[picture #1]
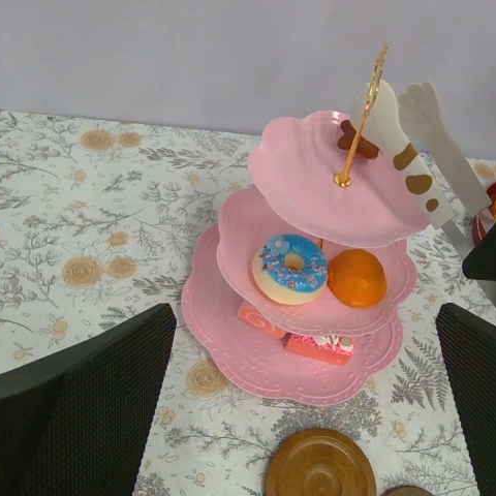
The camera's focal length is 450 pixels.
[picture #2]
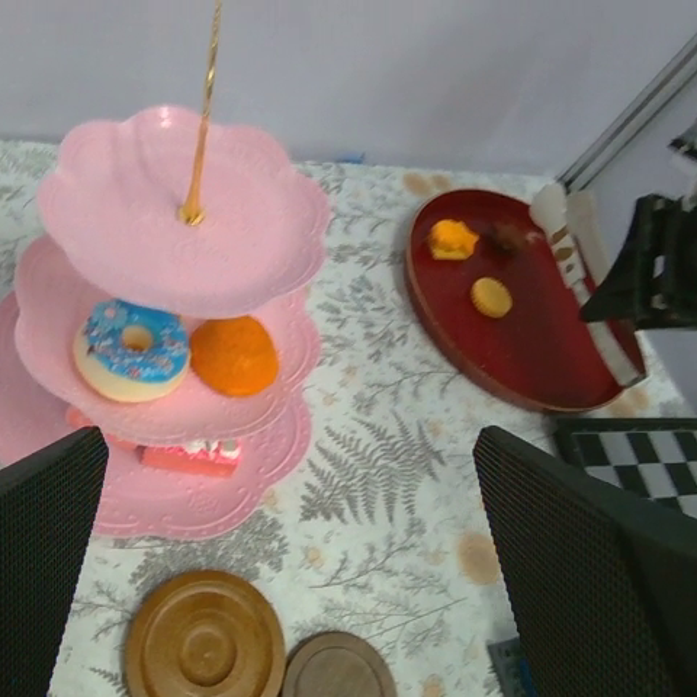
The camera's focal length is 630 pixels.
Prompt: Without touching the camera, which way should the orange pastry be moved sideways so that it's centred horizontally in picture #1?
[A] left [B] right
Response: [A]

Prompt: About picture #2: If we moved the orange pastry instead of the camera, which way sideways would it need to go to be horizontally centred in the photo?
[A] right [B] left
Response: [A]

